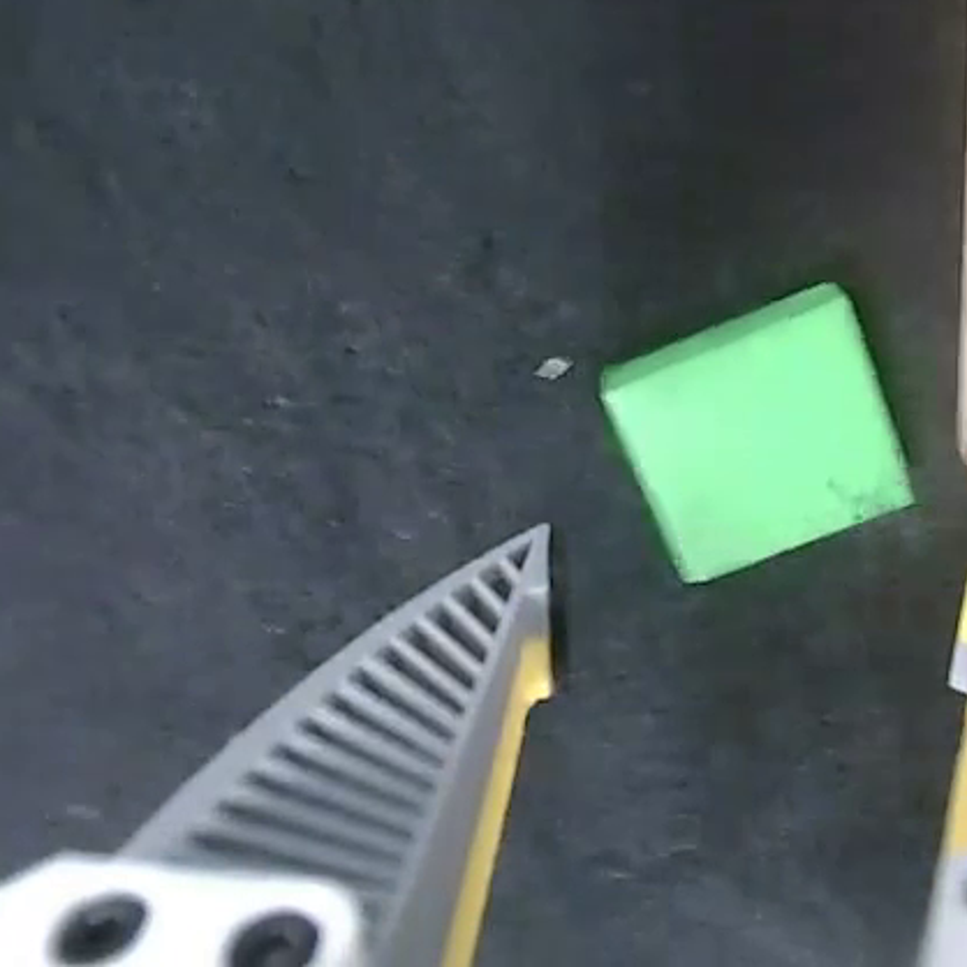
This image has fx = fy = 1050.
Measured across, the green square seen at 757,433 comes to 3.6 cm.
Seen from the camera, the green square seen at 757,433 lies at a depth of 14.7 cm.
